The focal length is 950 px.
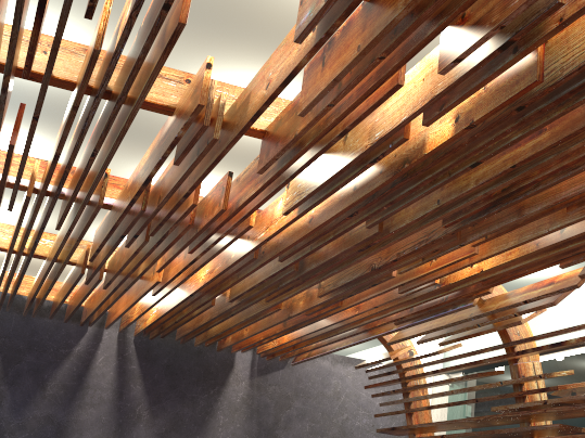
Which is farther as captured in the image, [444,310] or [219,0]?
[444,310]

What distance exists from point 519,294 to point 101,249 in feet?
8.84

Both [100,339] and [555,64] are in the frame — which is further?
[100,339]

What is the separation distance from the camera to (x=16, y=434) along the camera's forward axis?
8.27 m

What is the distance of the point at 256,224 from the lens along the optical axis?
5.41m

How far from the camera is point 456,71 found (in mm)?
3085

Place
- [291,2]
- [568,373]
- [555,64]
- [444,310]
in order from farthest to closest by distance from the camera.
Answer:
[444,310], [568,373], [291,2], [555,64]

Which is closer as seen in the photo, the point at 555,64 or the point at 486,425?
the point at 555,64

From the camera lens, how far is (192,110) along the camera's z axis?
3.63 m

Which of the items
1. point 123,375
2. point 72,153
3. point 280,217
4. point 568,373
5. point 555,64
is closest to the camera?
point 555,64

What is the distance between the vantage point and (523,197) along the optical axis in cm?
403

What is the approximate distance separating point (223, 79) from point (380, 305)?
221cm

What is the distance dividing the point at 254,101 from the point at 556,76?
1170mm

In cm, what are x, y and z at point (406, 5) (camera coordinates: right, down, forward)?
(33, -61, 267)

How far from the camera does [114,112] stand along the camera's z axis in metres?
3.75

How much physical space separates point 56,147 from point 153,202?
94 centimetres

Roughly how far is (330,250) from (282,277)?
629 mm

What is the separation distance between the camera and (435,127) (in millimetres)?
3656

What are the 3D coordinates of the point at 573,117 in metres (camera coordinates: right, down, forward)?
(1.01, -0.36, 3.37)

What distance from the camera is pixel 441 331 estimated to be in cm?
674

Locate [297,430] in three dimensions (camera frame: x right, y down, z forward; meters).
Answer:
(0.06, 1.94, 9.06)

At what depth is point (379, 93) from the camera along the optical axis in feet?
10.9

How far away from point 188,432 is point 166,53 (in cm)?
609
